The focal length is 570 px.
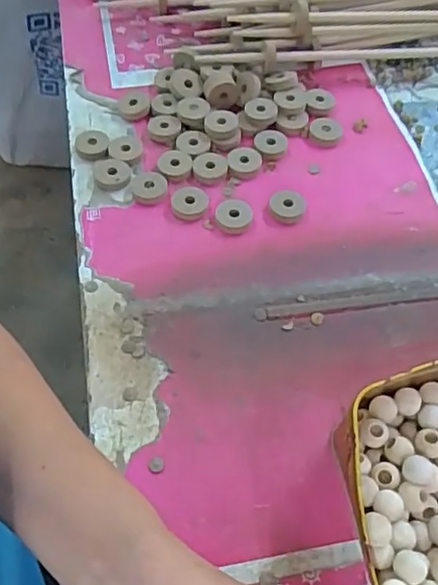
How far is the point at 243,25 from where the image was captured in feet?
2.16

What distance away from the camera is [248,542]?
0.39 meters

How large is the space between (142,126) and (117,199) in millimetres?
113

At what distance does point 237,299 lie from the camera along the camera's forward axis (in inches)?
19.46

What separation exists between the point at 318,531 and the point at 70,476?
18.3cm

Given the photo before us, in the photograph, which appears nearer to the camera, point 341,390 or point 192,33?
point 341,390

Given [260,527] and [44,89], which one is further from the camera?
[44,89]

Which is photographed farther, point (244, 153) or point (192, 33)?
point (192, 33)

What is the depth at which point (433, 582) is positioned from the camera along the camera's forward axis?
0.34m

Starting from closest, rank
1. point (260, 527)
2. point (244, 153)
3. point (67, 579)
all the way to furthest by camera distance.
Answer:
point (67, 579), point (260, 527), point (244, 153)

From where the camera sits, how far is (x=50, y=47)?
1.11 metres

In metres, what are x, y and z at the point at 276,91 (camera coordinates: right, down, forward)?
(0.062, -0.218, 0.622)

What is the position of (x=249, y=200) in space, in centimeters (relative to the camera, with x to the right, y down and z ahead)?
(2.9, -8.9, 55.7)

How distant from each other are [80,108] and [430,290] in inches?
16.81

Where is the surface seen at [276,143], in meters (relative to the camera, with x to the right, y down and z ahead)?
(0.060, -0.155, 0.598)

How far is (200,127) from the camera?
23.83 inches

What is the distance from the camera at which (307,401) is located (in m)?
0.44

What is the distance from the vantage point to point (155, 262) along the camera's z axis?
0.52 metres

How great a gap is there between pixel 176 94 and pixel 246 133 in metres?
0.10

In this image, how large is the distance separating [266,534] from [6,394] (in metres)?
0.20

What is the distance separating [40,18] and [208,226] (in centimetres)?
74.1

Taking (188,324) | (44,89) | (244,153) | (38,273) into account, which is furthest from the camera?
(38,273)

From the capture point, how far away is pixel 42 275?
1.33m
